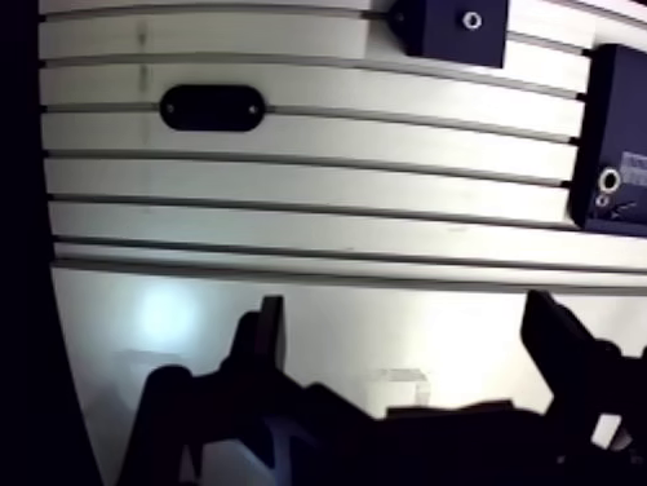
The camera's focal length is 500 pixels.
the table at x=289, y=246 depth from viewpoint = 21 inches
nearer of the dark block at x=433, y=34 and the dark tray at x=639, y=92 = the dark block
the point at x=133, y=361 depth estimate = 22 inches
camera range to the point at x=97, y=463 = 25 inches
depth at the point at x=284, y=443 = 4 inches
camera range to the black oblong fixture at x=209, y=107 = 18 inches
